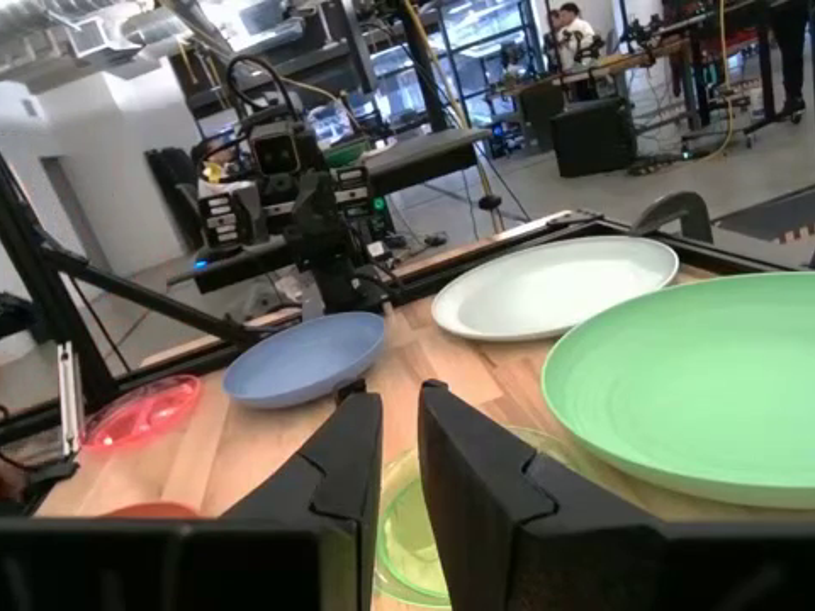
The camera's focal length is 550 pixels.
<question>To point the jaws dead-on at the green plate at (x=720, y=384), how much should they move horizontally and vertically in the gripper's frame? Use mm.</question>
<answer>246 mm right and 129 mm down.</answer>
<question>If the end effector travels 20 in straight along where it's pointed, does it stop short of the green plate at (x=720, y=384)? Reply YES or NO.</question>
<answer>NO.</answer>
